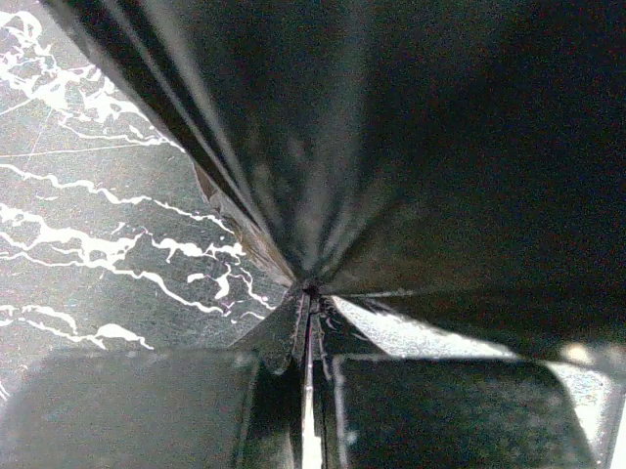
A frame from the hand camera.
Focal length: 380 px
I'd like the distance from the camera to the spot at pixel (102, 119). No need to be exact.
27 cm.
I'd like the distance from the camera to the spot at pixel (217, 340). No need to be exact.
27 cm.
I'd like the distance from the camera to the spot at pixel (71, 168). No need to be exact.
27 cm.
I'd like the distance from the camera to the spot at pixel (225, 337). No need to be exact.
27 cm.
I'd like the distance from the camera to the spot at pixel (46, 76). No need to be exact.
27 cm.
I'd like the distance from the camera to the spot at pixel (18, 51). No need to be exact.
27 cm.
